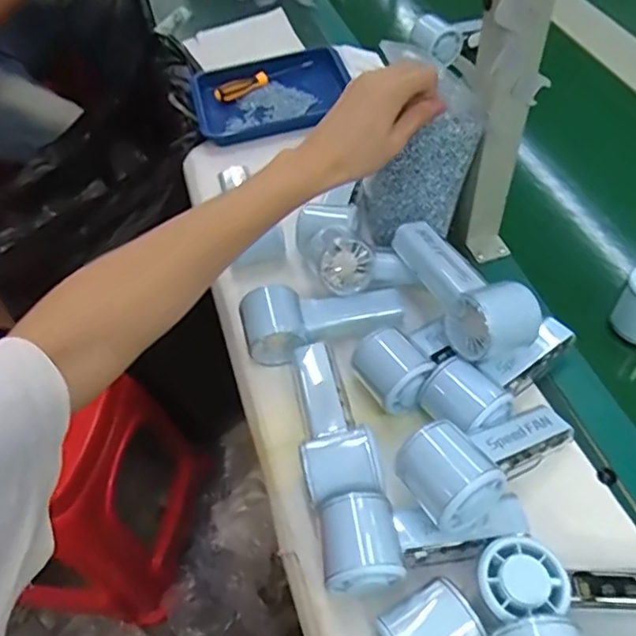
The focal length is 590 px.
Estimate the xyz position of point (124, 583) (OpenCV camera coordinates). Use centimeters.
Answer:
(-33.5, 45.9, 102.5)

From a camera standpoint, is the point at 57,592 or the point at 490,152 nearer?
the point at 490,152

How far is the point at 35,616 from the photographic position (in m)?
1.068

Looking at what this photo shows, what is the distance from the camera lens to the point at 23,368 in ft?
1.072

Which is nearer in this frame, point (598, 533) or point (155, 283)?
point (155, 283)

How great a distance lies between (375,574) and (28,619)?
0.942 meters

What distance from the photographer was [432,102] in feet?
1.567

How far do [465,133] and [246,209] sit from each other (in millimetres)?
211

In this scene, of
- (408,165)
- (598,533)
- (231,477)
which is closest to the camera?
(598,533)

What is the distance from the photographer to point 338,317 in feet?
1.846

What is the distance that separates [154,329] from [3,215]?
75.3cm

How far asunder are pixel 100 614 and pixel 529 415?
2.968ft

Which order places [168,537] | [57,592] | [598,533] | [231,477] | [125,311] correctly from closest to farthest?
[125,311] → [598,533] → [57,592] → [168,537] → [231,477]

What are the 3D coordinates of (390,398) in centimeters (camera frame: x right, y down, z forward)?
(5.9, 6.7, 48.8)

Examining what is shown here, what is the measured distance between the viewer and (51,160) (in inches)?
38.67

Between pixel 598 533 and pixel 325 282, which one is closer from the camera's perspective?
pixel 598 533

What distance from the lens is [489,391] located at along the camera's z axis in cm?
49.3

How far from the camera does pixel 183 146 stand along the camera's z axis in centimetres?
75.6

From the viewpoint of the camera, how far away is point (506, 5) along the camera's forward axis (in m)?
0.428

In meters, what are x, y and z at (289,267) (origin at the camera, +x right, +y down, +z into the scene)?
(-0.030, -0.054, 0.637)

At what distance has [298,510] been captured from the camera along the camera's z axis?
0.477 meters

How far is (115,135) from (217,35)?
0.244m

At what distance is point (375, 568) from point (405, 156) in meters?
0.339
